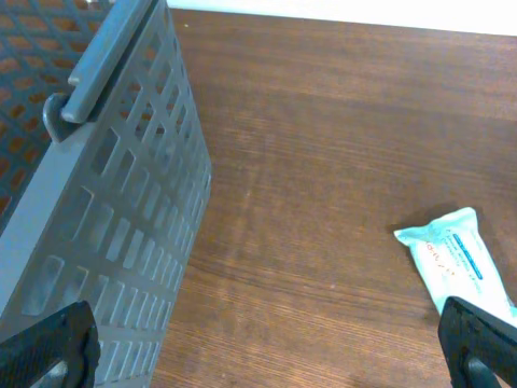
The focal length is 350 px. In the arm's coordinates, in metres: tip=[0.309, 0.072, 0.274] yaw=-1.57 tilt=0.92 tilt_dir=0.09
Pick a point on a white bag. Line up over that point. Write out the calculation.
White bag: at (449, 252)
Going straight down, the gripper lands at: (303, 353)
Error right in the image ~ 0.151 m
Error up in the image ~ 0.091 m
Image right, in the arm's axes = (cos(yaw), sin(yaw)) = (cos(-1.57), sin(-1.57)) = (0.001, -1.000)
Image up, in the arm's axes = (-sin(yaw), cos(yaw)) = (1.000, 0.001)
Move = error right * image right + error up * image up = 0.151 * (0.001, -1.000) + 0.091 * (1.000, 0.001) = (0.091, -0.151) m
Target = tip + move = (0.309, 0.072) + (0.091, -0.151) = (0.400, -0.079) m
Length of the move = sqrt(0.091**2 + (-0.151)**2) = 0.176 m
Lined up to begin with (within 0.02 m)? 0.176 >= 0.02, so no
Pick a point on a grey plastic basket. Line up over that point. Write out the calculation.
Grey plastic basket: at (93, 246)
Going straight down, the gripper lands at: (303, 353)
Error right in the image ~ -0.107 m
Error up in the image ~ 0.047 m
Image right, in the arm's axes = (cos(yaw), sin(yaw)) = (cos(-1.57), sin(-1.57)) = (0.001, -1.000)
Image up, in the arm's axes = (-sin(yaw), cos(yaw)) = (1.000, 0.001)
Move = error right * image right + error up * image up = -0.107 * (0.001, -1.000) + 0.047 * (1.000, 0.001) = (0.047, 0.107) m
Target = tip + move = (0.309, 0.072) + (0.047, 0.107) = (0.356, 0.179) m
Length of the move = sqrt(0.047**2 + 0.107**2) = 0.117 m
Lined up to begin with (within 0.02 m)? 0.117 >= 0.02, so no
